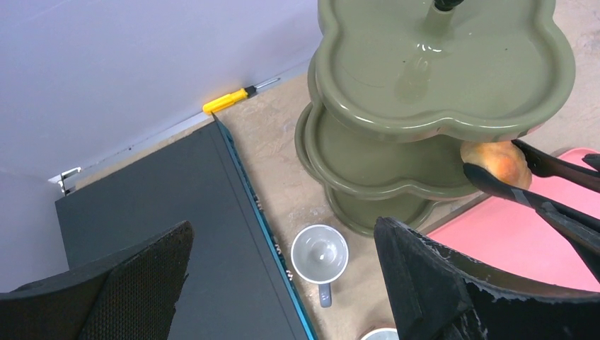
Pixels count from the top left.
How far apart are the fingertips and the top tier at column 461, row 74? Tell me briefly. approx 0.178 m
How far apart are the fingertips and the bun-like sweet at column 499, row 157? Tell me briefly. approx 0.195 m
